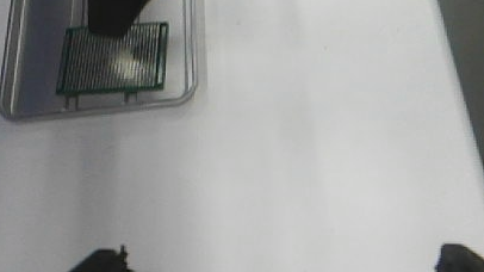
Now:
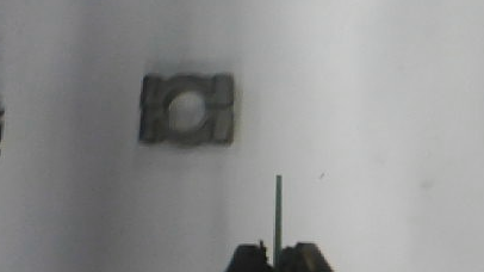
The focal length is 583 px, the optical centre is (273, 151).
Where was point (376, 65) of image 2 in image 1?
[283, 265]
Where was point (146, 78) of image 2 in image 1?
out of view
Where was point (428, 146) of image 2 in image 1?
out of view
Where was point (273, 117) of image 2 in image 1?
out of view
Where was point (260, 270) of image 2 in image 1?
on the gripper
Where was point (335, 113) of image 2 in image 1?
out of view
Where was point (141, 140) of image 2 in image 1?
out of view
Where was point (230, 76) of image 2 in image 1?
out of view
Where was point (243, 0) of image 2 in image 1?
[161, 212]
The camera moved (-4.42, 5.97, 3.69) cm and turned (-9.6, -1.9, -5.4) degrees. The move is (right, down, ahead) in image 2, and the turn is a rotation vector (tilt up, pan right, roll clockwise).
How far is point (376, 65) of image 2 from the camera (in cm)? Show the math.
In image 1: (283, 265)
Lens distortion: small
Without the rotation = (283, 265) rotated by (9.6, 1.9, 5.4) degrees = (296, 167)
Shift in y = 167 − 65 = 102 px
Pixels from centre = 167 − 151 = 16 px
Depth = (focal length × move down − pixels from centre × move ahead) / shift = (583 × 5.97 − 16 × 3.69) / 102 = (3480.51 − 59.04) / 102 = 3421.47 / 102 = 33.5 cm
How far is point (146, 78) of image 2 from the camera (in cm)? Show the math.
In image 1: out of view, so can't triangulate
Depth by eye ≈ 33.4 cm
